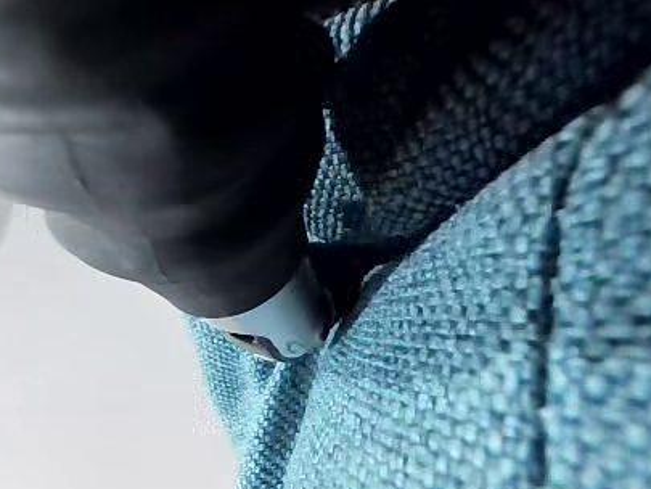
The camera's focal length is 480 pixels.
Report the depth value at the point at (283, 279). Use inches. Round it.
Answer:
3 inches
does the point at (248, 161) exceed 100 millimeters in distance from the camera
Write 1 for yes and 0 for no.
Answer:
0
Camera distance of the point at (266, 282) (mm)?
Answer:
76 millimeters
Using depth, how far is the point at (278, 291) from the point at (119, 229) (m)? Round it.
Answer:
0.03 meters
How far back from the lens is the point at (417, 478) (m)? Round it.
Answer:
0.06 meters
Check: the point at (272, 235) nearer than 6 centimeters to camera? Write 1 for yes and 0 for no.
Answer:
0
